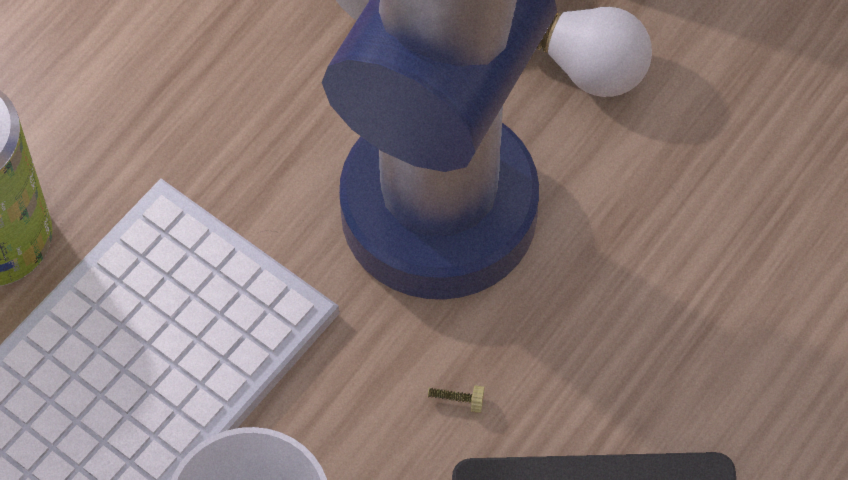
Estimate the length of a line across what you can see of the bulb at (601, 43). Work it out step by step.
Real size ~ 5.0 cm
Endpoints: (577, 85), (621, 9)
Apparent size = sqrt((621 - 577)**2 + (85 - 9)**2) = 88 px
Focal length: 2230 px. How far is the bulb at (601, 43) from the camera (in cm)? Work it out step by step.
Distance = focal length * real size / apparent size = 2230 * 5.0 / 88 = 126.7 cm
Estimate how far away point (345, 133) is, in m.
1.29
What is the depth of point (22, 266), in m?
1.23
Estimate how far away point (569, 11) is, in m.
1.33
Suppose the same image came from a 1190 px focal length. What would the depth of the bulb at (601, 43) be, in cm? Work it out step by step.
Distance = focal length * real size / apparent size = 1190 * 5.0 / 88 = 67.6 cm
